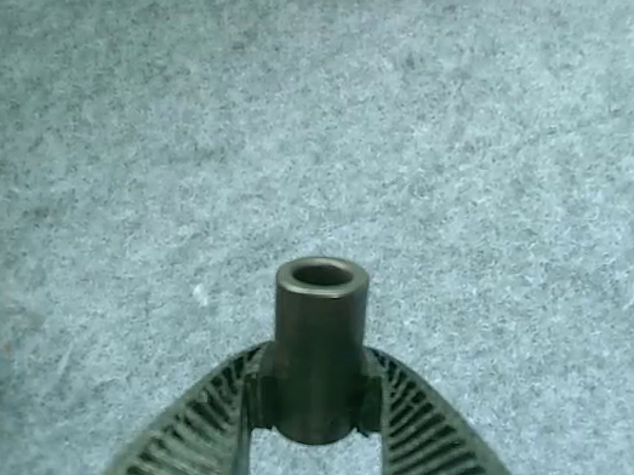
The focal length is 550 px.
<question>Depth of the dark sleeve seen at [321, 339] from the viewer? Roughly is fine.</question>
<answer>Approximately 101 millimeters.</answer>
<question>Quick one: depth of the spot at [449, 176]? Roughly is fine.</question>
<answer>Approximately 212 millimeters.</answer>
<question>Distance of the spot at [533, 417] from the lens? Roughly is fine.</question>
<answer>Approximately 175 millimeters.</answer>
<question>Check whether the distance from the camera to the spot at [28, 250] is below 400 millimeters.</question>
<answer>Yes.</answer>
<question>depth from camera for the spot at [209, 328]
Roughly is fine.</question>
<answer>Approximately 201 millimeters.</answer>
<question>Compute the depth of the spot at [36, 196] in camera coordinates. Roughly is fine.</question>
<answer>Approximately 231 millimeters.</answer>
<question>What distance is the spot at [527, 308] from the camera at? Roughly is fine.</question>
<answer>Approximately 189 millimeters.</answer>
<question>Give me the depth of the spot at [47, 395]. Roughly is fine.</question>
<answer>Approximately 199 millimeters.</answer>
